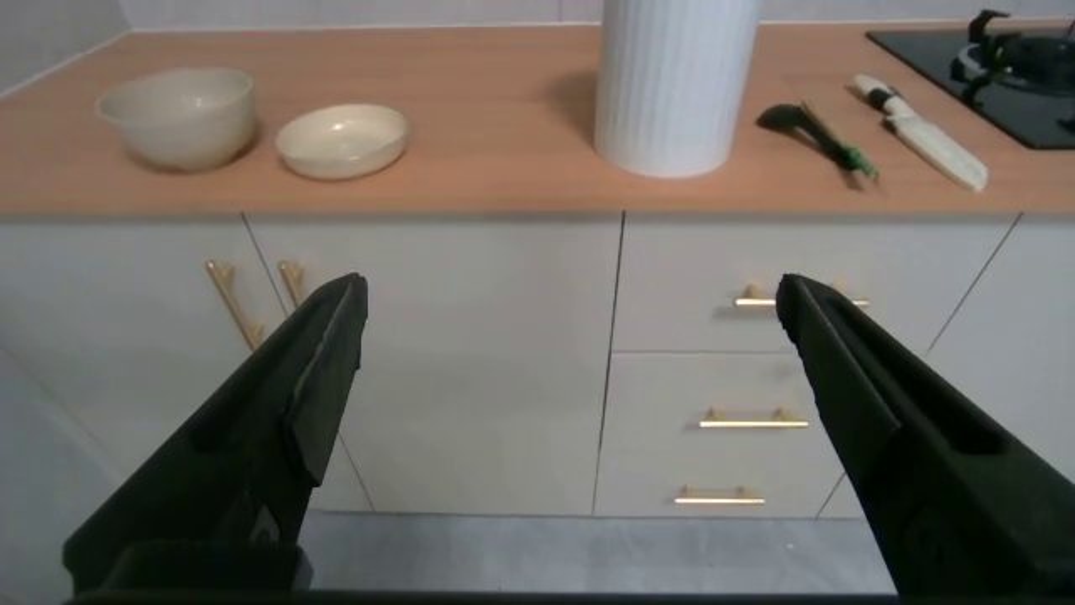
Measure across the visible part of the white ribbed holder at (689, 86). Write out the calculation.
Physical size ≈ 12.6 cm
Edge pixels: (599, 79), (743, 91)
Size in the image = √((743 - 599)² + (91 - 79)²) = 144 px
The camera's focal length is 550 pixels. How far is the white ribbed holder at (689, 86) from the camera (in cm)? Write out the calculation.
Depth = focal length × physical size / size in the image = 550 × 12.6 / 144 = 48.1 cm
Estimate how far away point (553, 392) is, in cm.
70.8
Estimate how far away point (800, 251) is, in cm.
54.5
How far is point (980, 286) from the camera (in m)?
0.579
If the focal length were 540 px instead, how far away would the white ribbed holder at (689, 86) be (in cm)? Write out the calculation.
Depth = focal length × physical size / size in the image = 540 × 12.6 / 144 = 47.2 cm
